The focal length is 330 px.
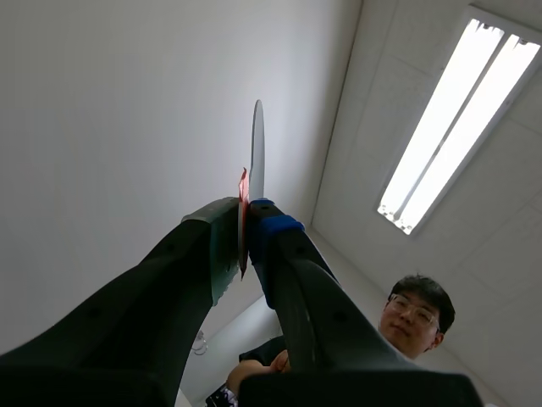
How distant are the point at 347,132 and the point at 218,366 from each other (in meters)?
2.014

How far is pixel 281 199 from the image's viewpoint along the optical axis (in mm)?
2237

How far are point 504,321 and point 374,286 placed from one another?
0.917m

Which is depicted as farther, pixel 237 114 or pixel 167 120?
pixel 237 114

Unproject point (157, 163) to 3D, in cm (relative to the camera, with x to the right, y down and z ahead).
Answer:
(-46.3, -14.9, 128.5)

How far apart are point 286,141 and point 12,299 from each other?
4.587 ft

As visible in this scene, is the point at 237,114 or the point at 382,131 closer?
the point at 237,114

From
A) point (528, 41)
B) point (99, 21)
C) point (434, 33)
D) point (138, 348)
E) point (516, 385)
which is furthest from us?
point (516, 385)

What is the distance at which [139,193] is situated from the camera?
1330 millimetres

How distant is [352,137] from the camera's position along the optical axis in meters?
2.038

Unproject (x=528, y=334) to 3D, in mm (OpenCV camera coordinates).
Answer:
(1391, 732, 1800)

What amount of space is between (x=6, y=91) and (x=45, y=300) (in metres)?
0.933

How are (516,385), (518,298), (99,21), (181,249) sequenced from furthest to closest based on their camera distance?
1. (516,385)
2. (518,298)
3. (99,21)
4. (181,249)

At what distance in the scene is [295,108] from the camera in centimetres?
169.5

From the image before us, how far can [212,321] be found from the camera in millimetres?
2465

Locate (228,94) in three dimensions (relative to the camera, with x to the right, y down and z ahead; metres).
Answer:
(-0.192, -0.425, 1.316)

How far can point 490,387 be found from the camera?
7.371 feet

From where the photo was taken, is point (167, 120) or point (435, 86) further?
point (435, 86)

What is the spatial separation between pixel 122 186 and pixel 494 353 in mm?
2356

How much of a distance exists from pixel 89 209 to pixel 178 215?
445mm

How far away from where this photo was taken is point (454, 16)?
1298mm

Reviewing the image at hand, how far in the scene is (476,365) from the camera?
224.9cm

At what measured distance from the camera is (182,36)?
1030 mm
